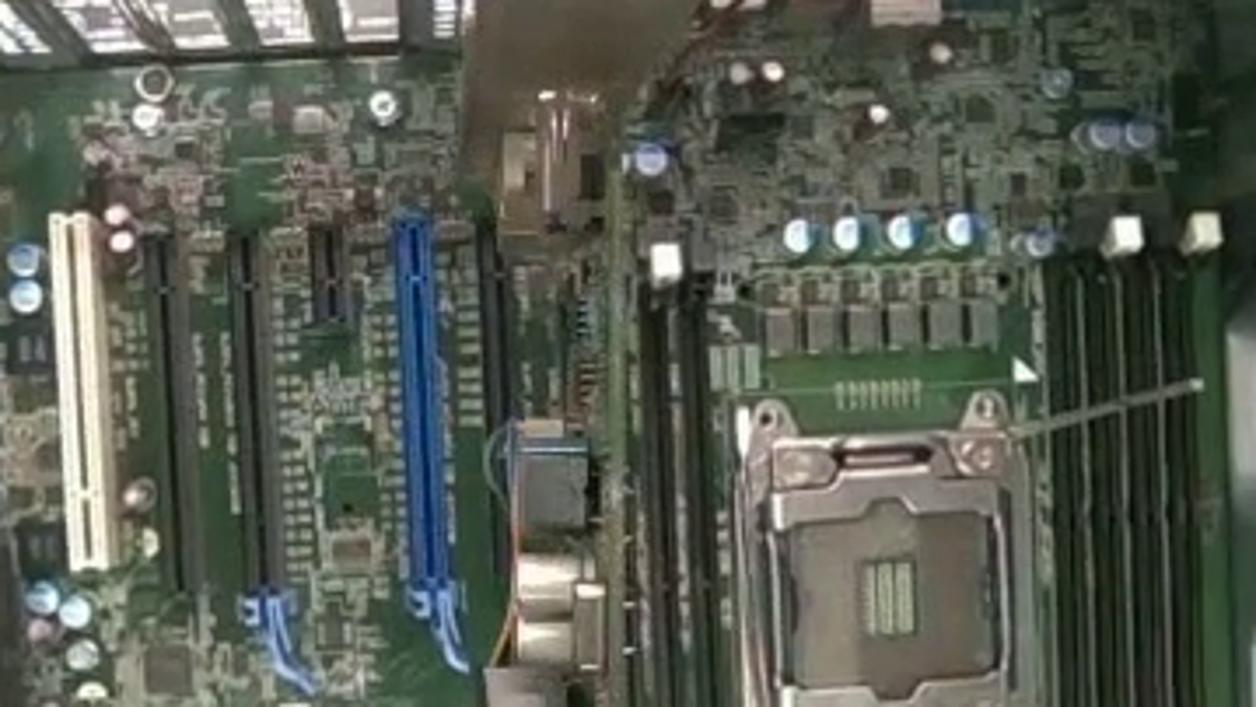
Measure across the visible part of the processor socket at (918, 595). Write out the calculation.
Physical span ≈ 7.5 cm
Endpoints: (740, 605), (1030, 590)
Apparent span = √((1030 - 740)² + (605 - 590)²) = 290 px
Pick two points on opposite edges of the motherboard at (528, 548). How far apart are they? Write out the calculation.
Physical span ≈ 30.5 cm
Endpoints: (18, 568), (1217, 523)
Apparent span = √((1217 - 18)² + (568 - 523)²) = 1200 px
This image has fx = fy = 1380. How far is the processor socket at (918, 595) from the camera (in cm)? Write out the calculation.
Distance = focal length × physical span / apparent span = 1380 × 7.5 / 290 = 35.7 cm
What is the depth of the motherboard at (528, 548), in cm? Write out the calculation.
Distance = focal length × physical span / apparent span = 1380 × 30.5 / 1200 = 35.1 cm
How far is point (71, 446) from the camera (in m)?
0.332
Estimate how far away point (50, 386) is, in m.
0.340
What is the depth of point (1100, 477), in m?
0.349
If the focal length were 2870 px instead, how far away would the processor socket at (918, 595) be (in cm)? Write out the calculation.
Distance = focal length × physical span / apparent span = 2870 × 7.5 / 290 = 74.2 cm
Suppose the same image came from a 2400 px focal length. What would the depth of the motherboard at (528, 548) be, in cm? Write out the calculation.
Distance = focal length × physical span / apparent span = 2400 × 30.5 / 1200 = 61.0 cm
